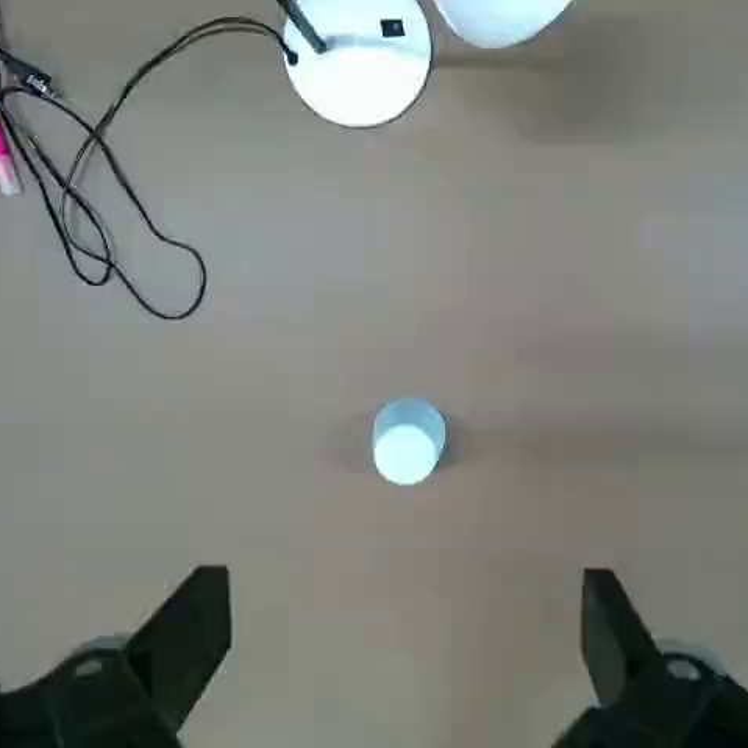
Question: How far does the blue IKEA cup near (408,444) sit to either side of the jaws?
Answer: 0.028 m to the left, more or less.

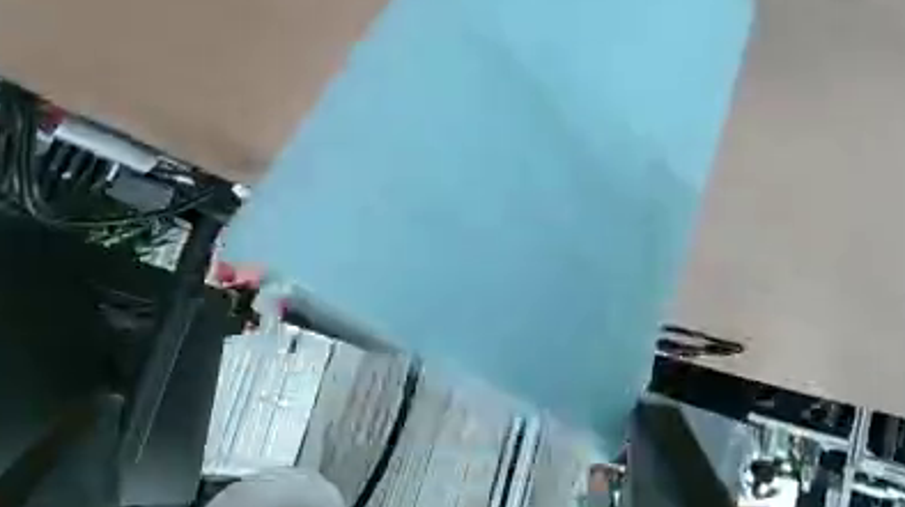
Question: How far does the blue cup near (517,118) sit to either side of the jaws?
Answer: 0.021 m to the right, more or less.

